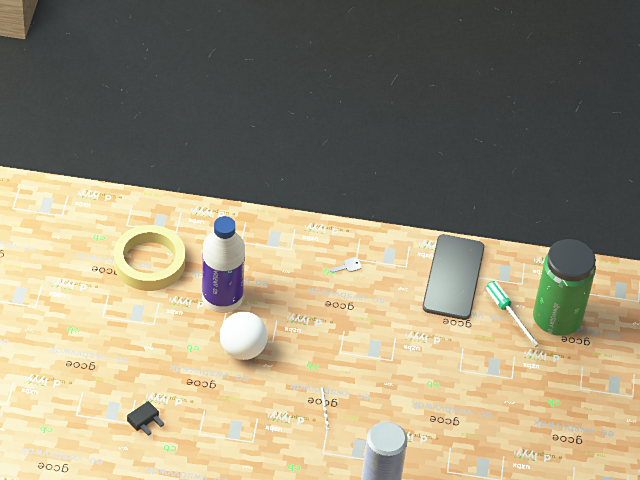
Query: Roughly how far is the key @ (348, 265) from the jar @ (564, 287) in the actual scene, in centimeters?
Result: 33 centimetres
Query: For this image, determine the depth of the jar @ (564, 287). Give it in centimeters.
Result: 290 centimetres
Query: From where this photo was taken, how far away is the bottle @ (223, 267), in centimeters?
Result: 290 centimetres
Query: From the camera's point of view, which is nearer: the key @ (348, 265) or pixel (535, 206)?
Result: the key @ (348, 265)
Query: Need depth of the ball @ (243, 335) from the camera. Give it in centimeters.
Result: 289 centimetres
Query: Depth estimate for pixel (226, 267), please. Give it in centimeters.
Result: 290 centimetres
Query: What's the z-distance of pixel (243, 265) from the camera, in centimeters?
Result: 293 centimetres
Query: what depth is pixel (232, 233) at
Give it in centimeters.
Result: 288 centimetres
